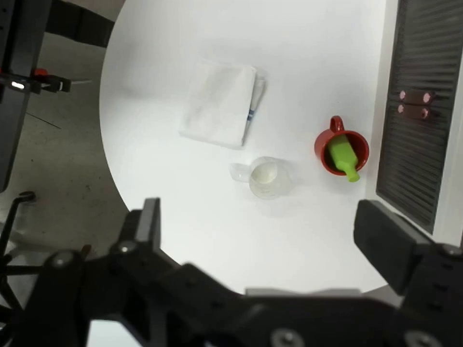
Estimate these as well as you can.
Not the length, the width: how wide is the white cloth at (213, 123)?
roughly 13.9 centimeters
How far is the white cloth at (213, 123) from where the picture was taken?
roughly 82.0 centimeters
